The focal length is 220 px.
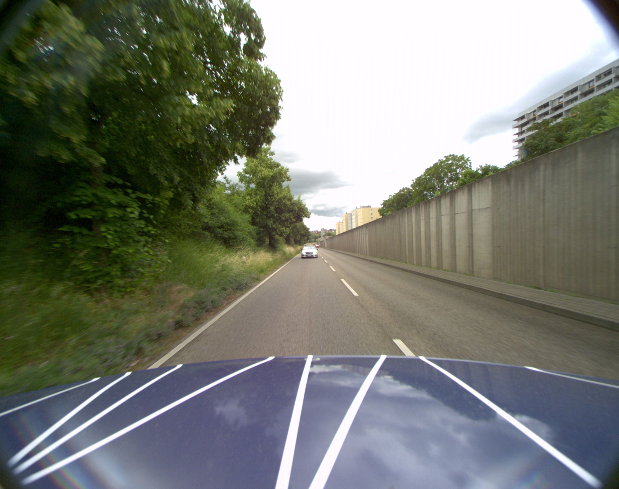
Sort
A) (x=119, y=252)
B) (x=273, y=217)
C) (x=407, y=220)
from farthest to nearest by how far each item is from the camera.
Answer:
(x=273, y=217) > (x=407, y=220) > (x=119, y=252)

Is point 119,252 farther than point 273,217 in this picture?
No

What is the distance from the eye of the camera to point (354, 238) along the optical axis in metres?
28.4

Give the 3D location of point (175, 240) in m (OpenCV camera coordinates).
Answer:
(-5.26, -0.25, 8.45)

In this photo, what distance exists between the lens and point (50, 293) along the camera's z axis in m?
3.88

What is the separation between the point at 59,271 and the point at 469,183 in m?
55.9

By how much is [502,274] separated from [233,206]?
1631 cm

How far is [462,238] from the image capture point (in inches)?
321

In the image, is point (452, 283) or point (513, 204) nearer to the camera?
point (513, 204)

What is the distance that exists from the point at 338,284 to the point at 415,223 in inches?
235

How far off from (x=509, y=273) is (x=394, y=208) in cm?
7803

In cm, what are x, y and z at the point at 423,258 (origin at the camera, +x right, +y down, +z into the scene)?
(579, 61, 1120)

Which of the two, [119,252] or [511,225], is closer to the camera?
[119,252]

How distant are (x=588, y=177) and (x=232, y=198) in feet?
58.0

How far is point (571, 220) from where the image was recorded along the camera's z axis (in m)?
4.73

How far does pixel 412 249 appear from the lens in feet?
40.6

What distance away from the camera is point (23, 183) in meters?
5.25

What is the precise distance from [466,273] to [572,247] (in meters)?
3.48

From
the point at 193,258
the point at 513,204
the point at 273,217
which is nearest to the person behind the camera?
the point at 513,204

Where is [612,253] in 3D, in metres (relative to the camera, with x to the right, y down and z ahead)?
(5.67, 0.13, 4.08)

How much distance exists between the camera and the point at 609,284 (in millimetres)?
4169

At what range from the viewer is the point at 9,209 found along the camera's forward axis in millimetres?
5431

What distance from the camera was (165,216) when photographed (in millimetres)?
6359
